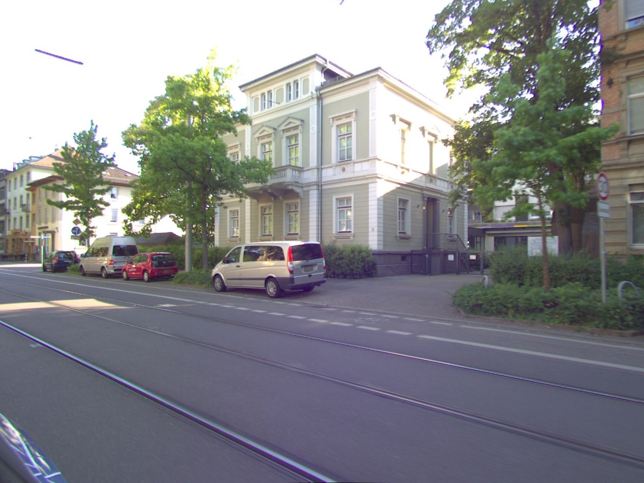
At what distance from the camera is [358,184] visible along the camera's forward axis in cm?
1999

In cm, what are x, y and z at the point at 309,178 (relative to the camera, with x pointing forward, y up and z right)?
(2192, 333, -64)

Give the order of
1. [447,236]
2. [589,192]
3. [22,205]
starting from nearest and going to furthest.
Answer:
[589,192], [447,236], [22,205]

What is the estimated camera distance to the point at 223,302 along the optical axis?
499 inches

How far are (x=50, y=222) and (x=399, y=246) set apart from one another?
47.3 meters

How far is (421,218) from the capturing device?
73.6 feet

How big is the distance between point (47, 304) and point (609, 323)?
1401 centimetres

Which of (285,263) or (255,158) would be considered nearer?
(285,263)

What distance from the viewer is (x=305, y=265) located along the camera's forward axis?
13603mm

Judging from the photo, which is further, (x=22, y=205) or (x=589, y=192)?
(x=22, y=205)

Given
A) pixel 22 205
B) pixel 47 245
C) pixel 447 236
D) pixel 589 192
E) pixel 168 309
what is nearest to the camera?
pixel 589 192

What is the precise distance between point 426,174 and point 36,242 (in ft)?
175

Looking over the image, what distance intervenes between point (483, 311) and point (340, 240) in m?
11.7

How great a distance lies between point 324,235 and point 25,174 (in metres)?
60.5

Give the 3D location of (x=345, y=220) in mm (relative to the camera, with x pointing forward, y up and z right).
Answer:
(20725, 1050, 1232)

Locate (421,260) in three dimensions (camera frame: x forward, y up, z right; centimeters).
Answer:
(2240, -104, 564)

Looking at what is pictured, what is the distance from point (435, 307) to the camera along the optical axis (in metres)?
11.0

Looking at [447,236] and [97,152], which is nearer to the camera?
[447,236]

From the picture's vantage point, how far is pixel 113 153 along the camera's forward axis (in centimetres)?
2940

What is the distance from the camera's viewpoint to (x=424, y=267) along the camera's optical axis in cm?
2247

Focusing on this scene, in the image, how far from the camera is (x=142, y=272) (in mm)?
21070

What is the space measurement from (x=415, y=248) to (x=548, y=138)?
13.2m

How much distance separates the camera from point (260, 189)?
75.8ft
